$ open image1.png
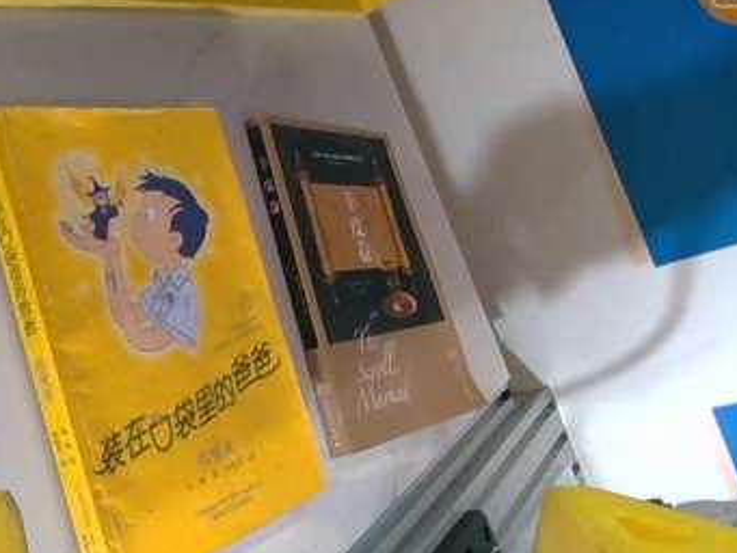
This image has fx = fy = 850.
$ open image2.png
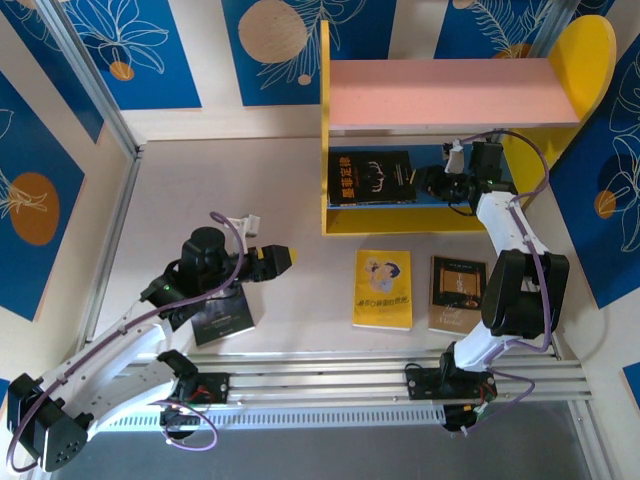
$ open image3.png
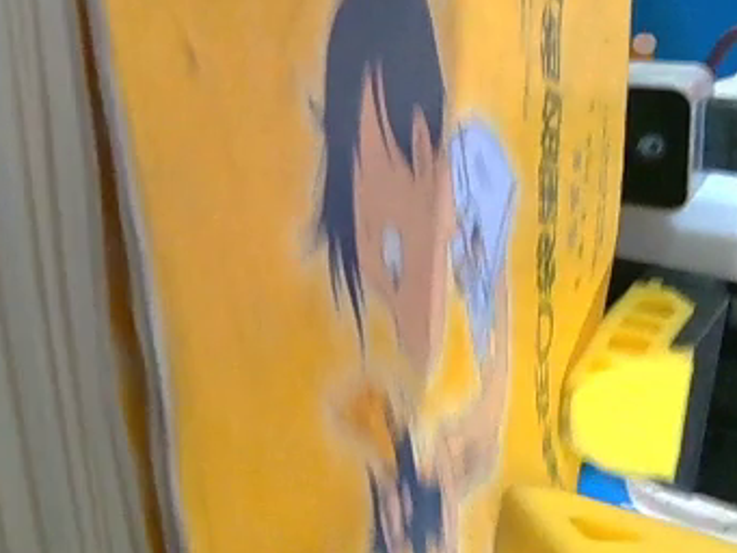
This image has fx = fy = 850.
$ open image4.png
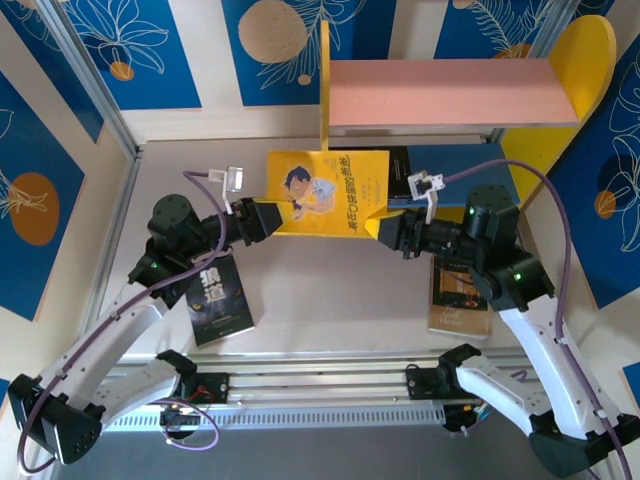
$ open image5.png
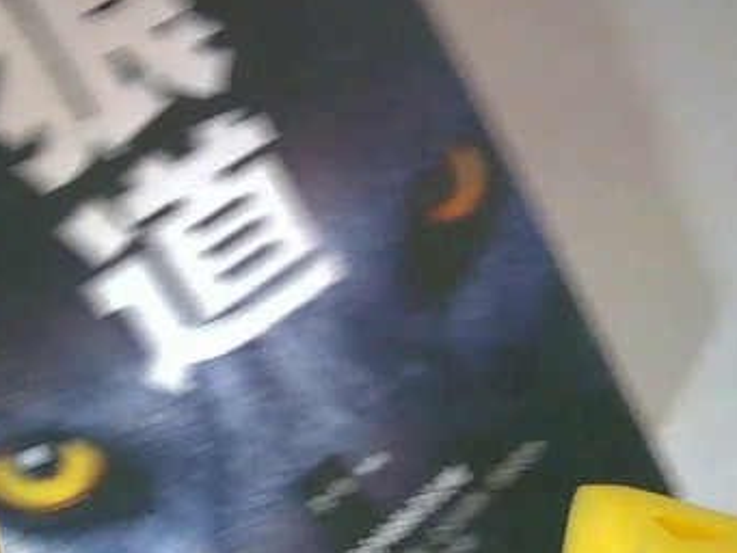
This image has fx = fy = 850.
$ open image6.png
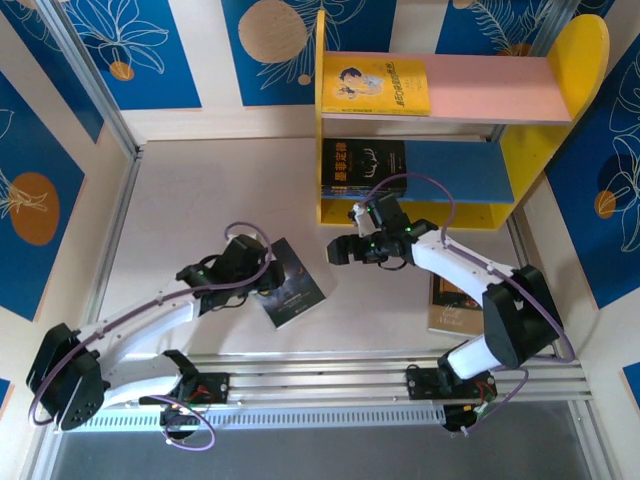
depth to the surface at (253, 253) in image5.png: 0.178 metres
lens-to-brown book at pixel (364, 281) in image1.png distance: 0.550 metres
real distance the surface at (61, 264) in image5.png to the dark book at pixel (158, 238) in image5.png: 0.020 metres
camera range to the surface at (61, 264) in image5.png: 0.160 metres
